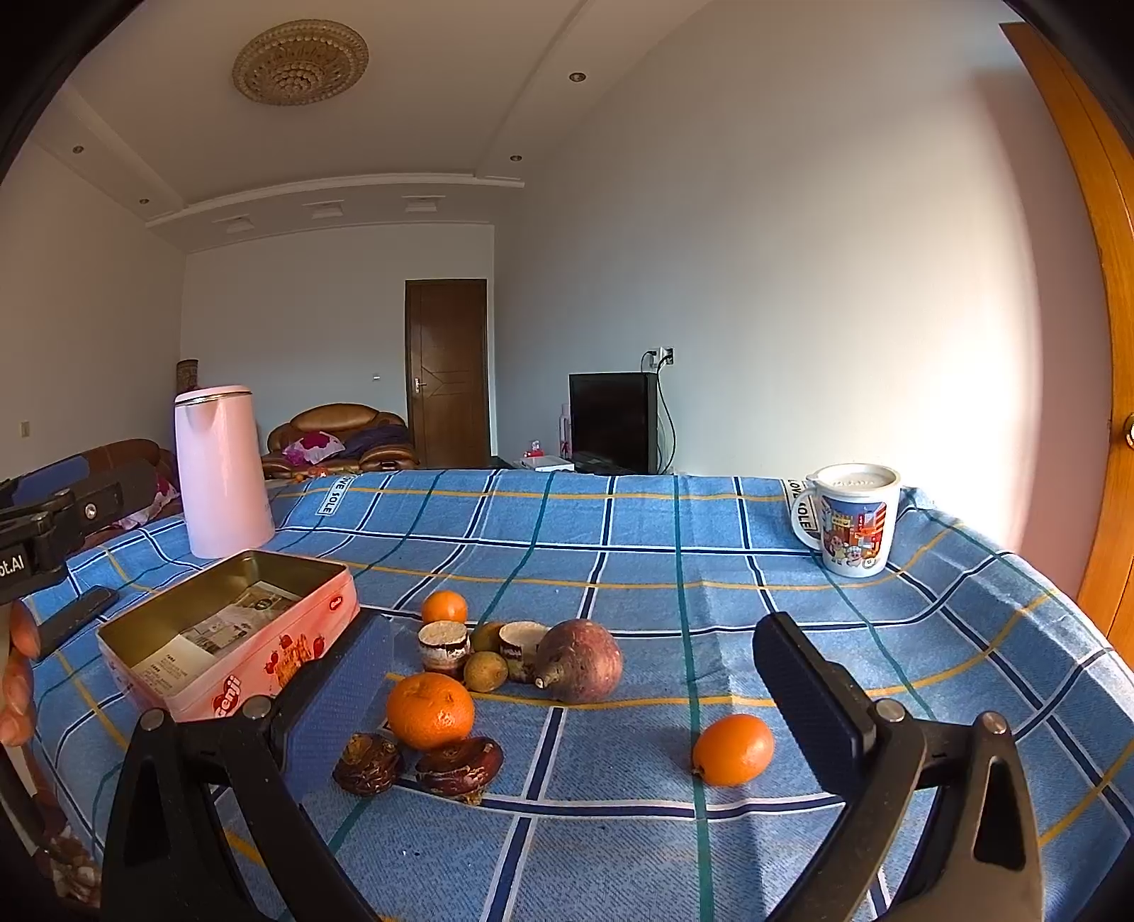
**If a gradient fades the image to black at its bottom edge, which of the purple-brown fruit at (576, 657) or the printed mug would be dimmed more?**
The purple-brown fruit

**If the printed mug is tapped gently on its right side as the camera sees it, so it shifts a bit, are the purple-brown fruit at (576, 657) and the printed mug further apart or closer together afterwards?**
Closer together

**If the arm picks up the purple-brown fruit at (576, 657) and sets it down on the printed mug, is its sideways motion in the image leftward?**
No

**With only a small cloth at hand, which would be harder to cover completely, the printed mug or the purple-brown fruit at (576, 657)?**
The printed mug

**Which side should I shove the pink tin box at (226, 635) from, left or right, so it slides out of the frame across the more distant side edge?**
Left

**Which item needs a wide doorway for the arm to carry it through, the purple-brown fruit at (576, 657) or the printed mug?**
The printed mug

